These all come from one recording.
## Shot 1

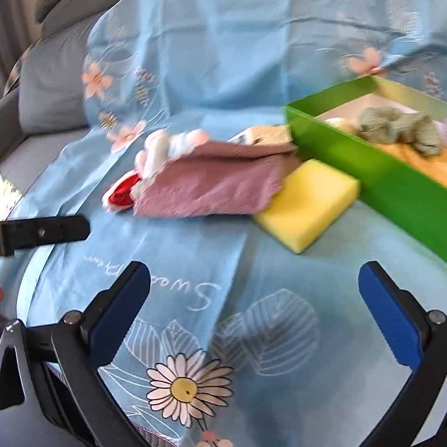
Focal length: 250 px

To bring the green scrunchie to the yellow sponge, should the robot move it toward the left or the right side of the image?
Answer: left
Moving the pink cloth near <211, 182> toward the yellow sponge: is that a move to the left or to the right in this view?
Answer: right
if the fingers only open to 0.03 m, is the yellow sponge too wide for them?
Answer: Yes
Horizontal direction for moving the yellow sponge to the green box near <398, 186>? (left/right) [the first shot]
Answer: right
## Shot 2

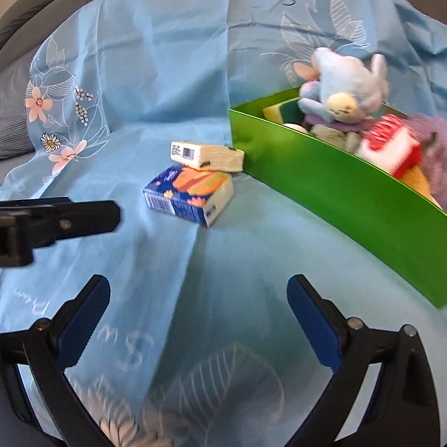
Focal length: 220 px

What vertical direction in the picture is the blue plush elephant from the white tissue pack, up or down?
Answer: up
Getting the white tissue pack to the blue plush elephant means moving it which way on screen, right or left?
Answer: right
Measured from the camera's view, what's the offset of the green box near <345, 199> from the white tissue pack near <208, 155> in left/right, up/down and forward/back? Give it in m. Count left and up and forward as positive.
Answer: (-0.104, -0.042, -0.055)
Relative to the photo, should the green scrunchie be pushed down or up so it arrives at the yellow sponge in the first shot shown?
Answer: down
